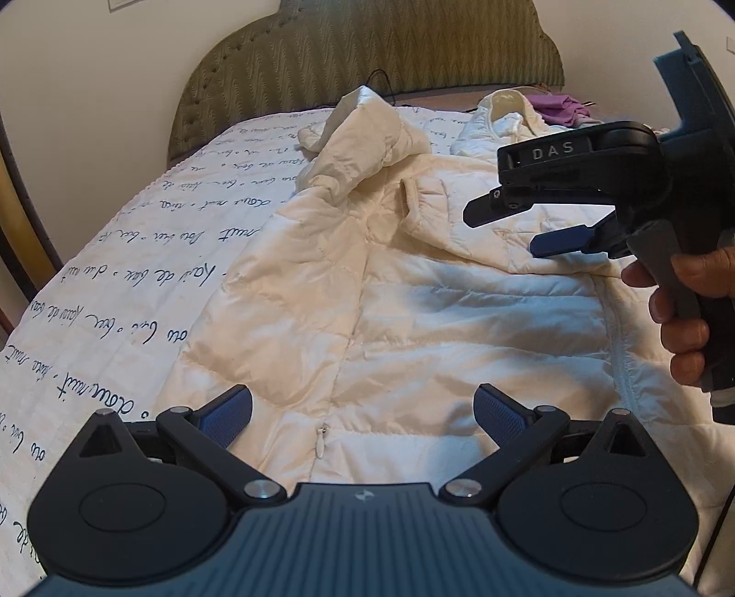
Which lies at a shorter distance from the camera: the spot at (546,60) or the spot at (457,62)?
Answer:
The spot at (457,62), it seems.
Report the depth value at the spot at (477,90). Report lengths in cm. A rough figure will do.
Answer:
121 centimeters, roughly.
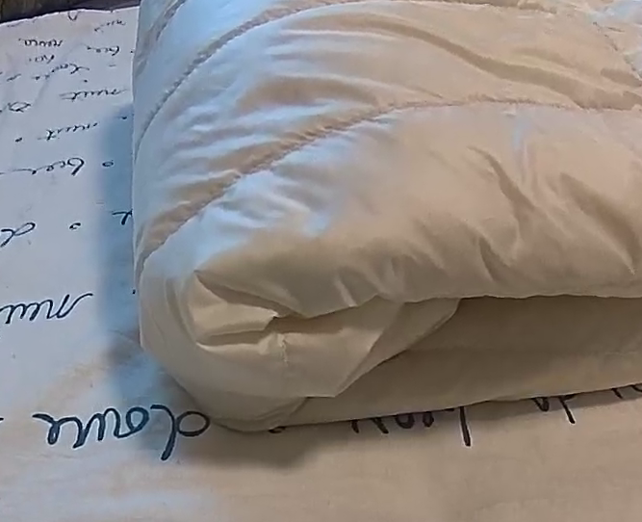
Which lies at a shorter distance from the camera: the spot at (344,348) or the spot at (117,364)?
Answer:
The spot at (344,348), it seems.
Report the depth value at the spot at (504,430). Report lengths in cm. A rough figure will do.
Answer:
18 centimeters, roughly.
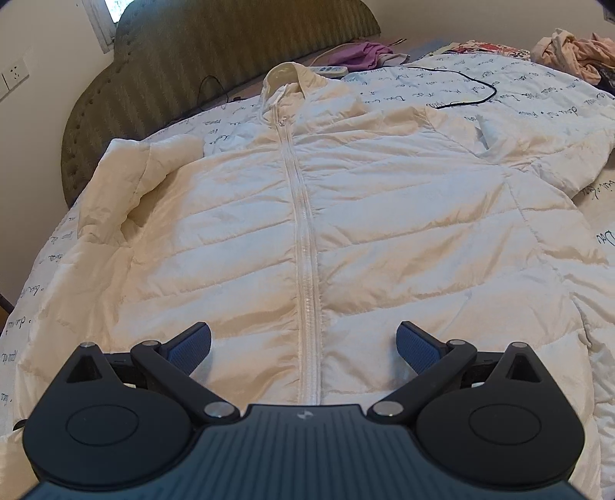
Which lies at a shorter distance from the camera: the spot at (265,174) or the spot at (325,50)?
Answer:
The spot at (265,174), it seems.
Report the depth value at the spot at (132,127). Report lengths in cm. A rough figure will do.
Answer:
81 centimeters, roughly.
